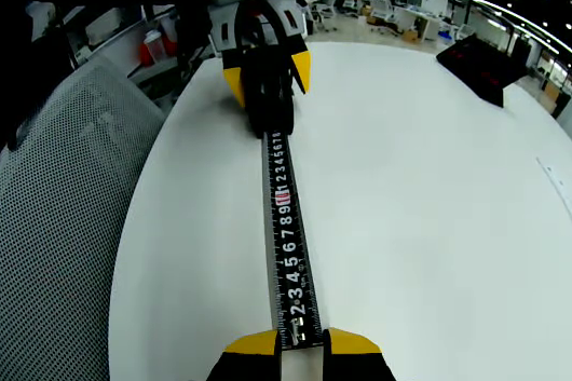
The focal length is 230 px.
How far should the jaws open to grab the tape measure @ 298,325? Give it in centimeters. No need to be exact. About 2 cm.
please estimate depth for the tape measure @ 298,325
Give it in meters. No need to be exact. The camera is 0.12 m from the tape measure @ 298,325.
